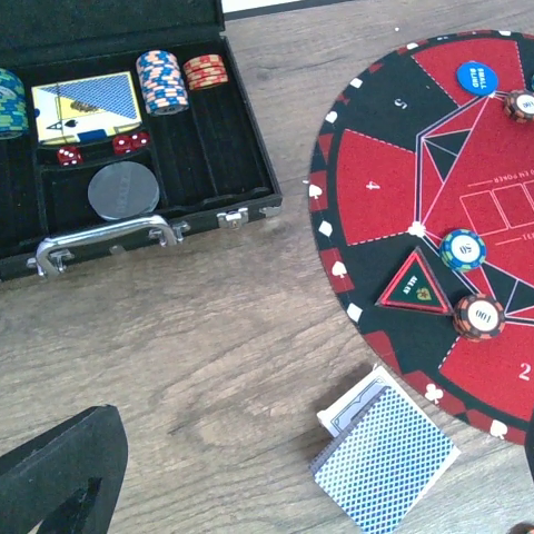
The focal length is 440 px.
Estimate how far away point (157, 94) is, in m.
0.401
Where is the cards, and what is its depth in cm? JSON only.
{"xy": [384, 462], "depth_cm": 30.4}
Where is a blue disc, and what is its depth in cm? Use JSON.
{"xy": [477, 76], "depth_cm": 50.1}
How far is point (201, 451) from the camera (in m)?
0.330
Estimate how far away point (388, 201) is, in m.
0.428
